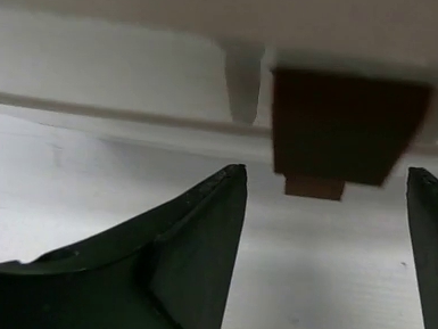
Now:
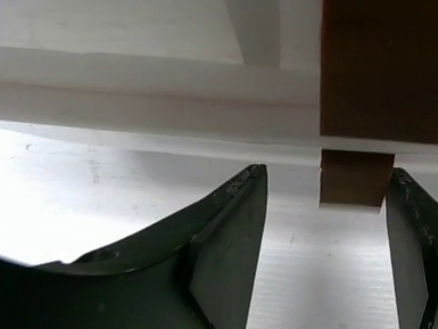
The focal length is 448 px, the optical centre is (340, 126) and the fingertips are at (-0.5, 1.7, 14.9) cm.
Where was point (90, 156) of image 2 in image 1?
[53, 140]
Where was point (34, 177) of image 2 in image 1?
out of view
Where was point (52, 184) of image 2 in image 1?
[10, 166]
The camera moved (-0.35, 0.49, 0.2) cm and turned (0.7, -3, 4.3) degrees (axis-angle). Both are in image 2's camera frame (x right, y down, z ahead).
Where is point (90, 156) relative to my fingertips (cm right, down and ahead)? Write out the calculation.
In image 1: (53, 140)
Lens distortion: small
With the camera's turn undone = (53, 140) rotated by (-0.7, 3, -4.3) degrees = (87, 165)
Parallax in y = 165 - 156 = 9 px, too small to triangulate
Depth by eye ≈ 25.5 cm
Right of the camera ≈ -14.4 cm
Down from the camera ≈ 1.7 cm
From the fingertips = (right, down, depth) - fingertips = (-14.4, 1.7, 25.5) - (-0.5, 1.7, 14.9) = (-13.9, 0.0, 10.6) cm
Between the fingers? no
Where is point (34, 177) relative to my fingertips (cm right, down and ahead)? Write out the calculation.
In image 1: out of view, so can't triangulate
Depth by eye ≈ 25.3 cm
Right of the camera ≈ -17.5 cm
Down from the camera ≈ 2.9 cm
From the fingertips = (right, down, depth) - fingertips = (-17.5, 2.9, 25.3) - (-0.5, 1.7, 14.9) = (-17.0, 1.2, 10.4) cm
Between the fingers? no
